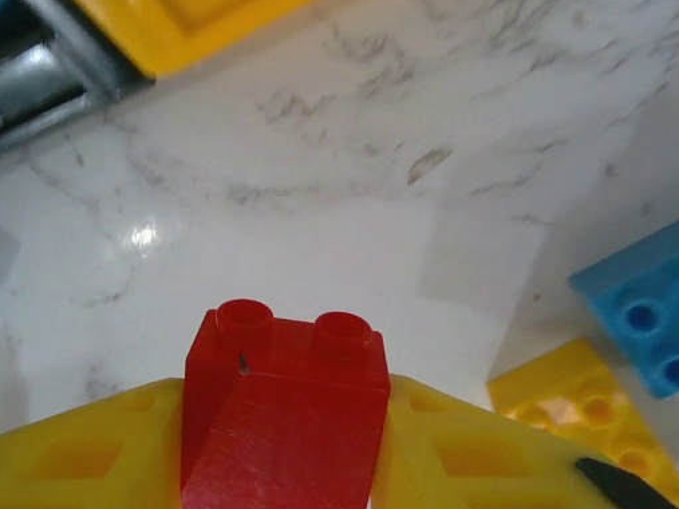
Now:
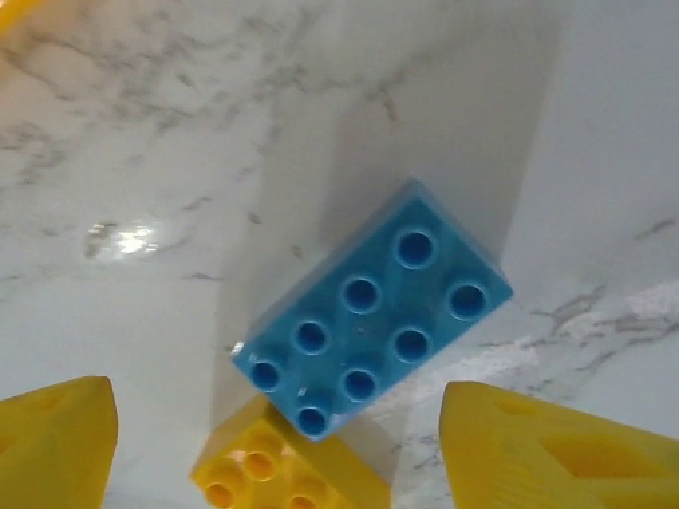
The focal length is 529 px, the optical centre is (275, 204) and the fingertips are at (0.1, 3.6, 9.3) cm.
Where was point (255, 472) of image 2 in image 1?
[592, 417]
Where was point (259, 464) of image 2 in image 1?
[598, 409]
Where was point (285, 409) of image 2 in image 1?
[642, 358]
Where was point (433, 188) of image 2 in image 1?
out of view
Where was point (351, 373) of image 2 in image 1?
out of view
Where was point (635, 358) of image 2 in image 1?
out of view
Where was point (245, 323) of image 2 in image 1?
[566, 273]
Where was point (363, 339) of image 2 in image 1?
out of view
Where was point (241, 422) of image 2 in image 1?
[557, 370]
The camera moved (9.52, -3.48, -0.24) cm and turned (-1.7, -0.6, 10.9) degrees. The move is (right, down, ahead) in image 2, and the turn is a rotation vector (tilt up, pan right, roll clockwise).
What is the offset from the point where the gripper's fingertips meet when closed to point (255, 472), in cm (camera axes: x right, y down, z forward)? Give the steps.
In image 1: (592, 417)
Lens distortion: small
Corrected for the turn = (592, 417) rotated by (1.7, 0.6, -10.9) degrees = (630, 337)
Parallax in x = 630 - 255 = 375 px
Pixels from centre = 630 - 275 = 355 px
Depth = (focal length * move right - pixels from centre * move ahead) / parallax = (529 * 9.52 - 355 * (-0.24)) / 375 = (5036.08 - (-85.2)) / 375 = 5121.28 / 375 = 13.7 cm
Right of the camera = (x - centre x) * depth / focal length = (255 - 275) * 13.7 / 529 = -0.5 cm
Down from the camera = (y - centre y) * depth / focal length = (472 - 204) * 13.7 / 529 = 6.9 cm
Offset = (right, down, depth) - fingertips = (-0.5, 6.9, 13.7) - (0.1, 3.6, 9.3) = (-0.6, 3.3, 4.4) cm
Would the fingertips close on that exact spot? no
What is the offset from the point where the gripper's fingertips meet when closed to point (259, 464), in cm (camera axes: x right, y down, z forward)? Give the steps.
In image 1: (598, 409)
Lens distortion: small
Corrected for the turn = (598, 409) rotated by (1.7, 0.6, -10.9) degrees = (634, 328)
Parallax in x = 634 - 259 = 375 px
Pixels from centre = 634 - 275 = 359 px
Depth = (focal length * move right - pixels from centre * move ahead) / parallax = (529 * 9.52 - 359 * (-0.24)) / 375 = (5036.08 - (-86.16)) / 375 = 5122.24 / 375 = 13.7 cm
Right of the camera = (x - centre x) * depth / focal length = (259 - 275) * 13.7 / 529 = -0.4 cm
Down from the camera = (y - centre y) * depth / focal length = (464 - 204) * 13.7 / 529 = 6.7 cm
Offset = (right, down, depth) - fingertips = (-0.4, 6.7, 13.7) - (0.1, 3.6, 9.3) = (-0.5, 3.1, 4.4) cm
Would the fingertips close on that exact spot? no
